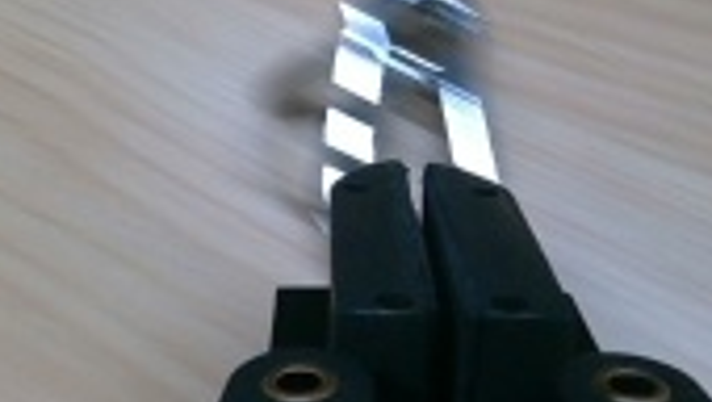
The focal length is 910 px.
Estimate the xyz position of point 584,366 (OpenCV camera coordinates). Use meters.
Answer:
(0.019, 0.014, 0.075)

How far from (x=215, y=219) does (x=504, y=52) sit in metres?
0.051

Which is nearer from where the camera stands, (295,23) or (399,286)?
(399,286)

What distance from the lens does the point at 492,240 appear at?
8.7 centimetres

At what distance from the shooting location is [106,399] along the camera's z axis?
4.62 inches

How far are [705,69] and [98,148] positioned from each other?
0.092 meters

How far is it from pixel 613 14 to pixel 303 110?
0.051m

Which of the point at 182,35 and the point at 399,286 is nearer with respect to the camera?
the point at 399,286

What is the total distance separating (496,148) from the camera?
0.435 ft

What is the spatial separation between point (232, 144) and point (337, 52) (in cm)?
2.2

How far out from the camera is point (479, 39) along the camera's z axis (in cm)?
14.2

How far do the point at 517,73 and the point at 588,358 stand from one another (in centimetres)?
7.0

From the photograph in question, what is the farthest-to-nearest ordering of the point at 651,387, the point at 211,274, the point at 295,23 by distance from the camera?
the point at 295,23 > the point at 211,274 > the point at 651,387

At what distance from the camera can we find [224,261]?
0.126 meters

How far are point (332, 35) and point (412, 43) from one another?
13 mm

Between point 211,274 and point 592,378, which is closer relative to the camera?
point 592,378

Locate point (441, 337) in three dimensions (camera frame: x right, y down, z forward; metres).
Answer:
(0.008, 0.012, 0.083)

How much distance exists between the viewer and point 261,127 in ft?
0.449

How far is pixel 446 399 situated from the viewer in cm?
8.2

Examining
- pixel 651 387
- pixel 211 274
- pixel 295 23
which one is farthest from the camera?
pixel 295 23

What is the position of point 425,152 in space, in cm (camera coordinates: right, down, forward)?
(1.0, -0.7, 13.3)

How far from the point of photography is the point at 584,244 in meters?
0.124

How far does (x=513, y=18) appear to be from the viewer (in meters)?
0.144
